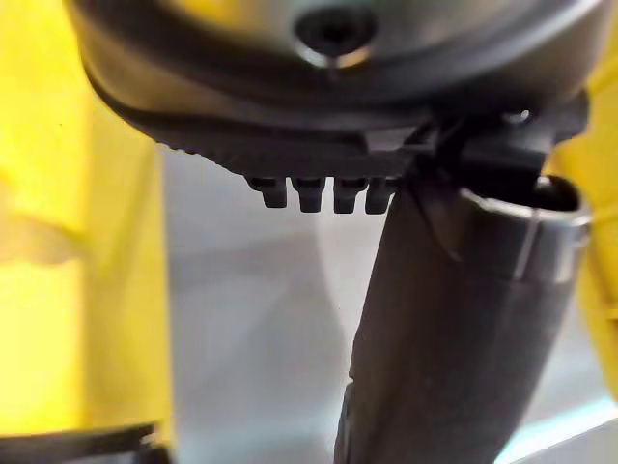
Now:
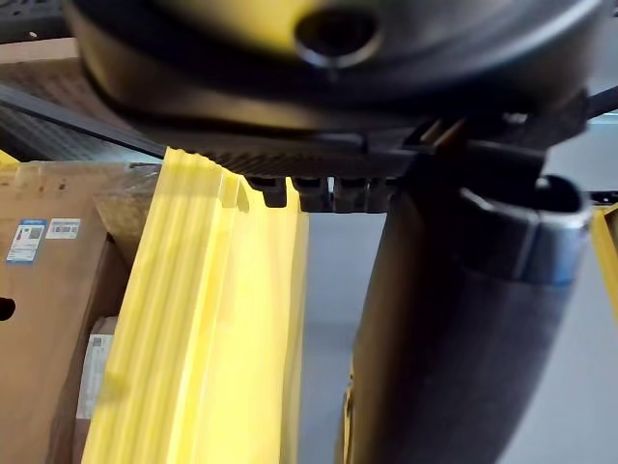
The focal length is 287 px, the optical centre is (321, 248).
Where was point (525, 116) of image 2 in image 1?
on the gripper
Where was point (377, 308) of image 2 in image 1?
on the gripper
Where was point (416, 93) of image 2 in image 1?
on the gripper
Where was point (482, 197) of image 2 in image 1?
on the gripper
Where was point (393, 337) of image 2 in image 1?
on the gripper
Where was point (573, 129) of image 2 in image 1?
on the gripper
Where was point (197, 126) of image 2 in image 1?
on the gripper
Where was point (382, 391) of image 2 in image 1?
on the gripper
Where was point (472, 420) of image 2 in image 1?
on the gripper
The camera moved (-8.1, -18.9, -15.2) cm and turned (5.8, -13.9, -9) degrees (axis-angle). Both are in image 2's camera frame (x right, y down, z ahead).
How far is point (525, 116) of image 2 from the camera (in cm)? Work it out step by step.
In image 1: it moves with the camera, so can't triangulate
Depth ~ 4.9 cm
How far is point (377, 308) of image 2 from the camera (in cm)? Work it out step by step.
In image 1: it moves with the camera, so can't triangulate
Depth ~ 6.8 cm
